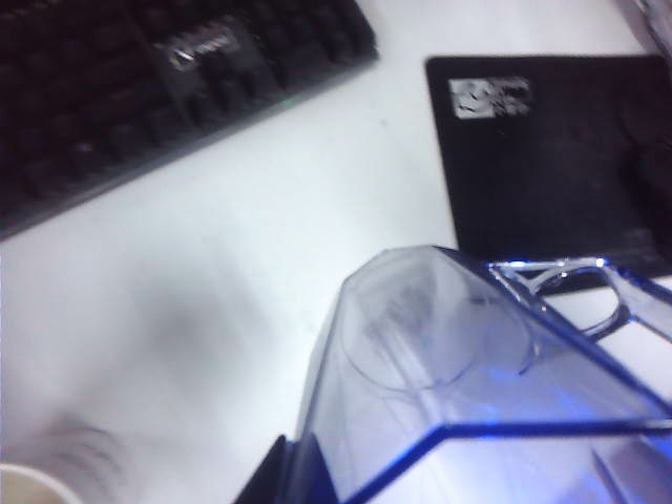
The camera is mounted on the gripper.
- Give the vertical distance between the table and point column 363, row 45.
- 4.2 cm
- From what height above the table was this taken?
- 32.8 cm
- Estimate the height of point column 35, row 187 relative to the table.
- 3.4 cm
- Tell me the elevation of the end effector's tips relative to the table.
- 22.9 cm
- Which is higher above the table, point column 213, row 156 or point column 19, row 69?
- point column 19, row 69
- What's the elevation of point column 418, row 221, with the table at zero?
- 0.0 cm
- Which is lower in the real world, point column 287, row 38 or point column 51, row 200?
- point column 51, row 200
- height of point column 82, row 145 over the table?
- 4.0 cm
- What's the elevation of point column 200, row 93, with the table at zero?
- 3.8 cm
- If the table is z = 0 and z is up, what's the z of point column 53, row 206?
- 2.2 cm
